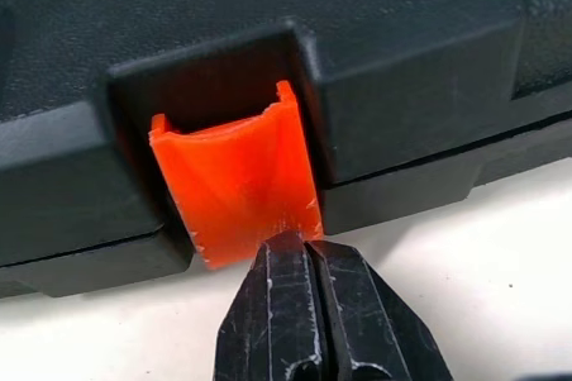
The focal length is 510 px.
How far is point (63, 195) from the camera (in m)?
0.079
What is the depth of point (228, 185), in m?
0.086
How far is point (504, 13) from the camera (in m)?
0.069
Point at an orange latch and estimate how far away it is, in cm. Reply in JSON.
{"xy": [239, 185], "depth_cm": 8.7}
